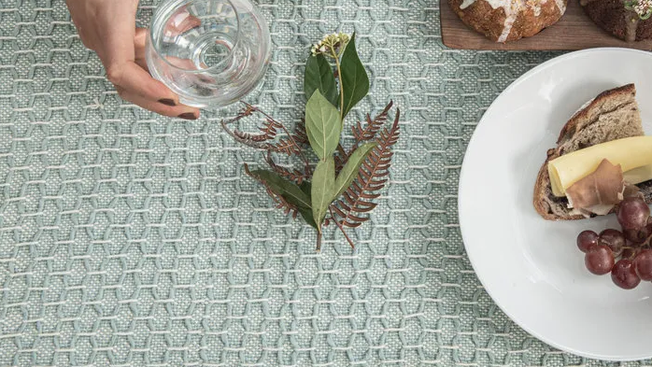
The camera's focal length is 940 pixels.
How far is the dark rye bread slice at (590, 133) from me, looking through this camera? Roughly is fine.
approx. 28 inches
Judge whether the bunch of red grapes lies more than 10 inches away from the camera.
yes
How far from the camera would you say the white plate with sandwich at (553, 225) is? Roughly is fine.
approx. 29 inches
Find the distance between the glass of water at (208, 46) and the camera. Roughly is fine.
approx. 28 inches
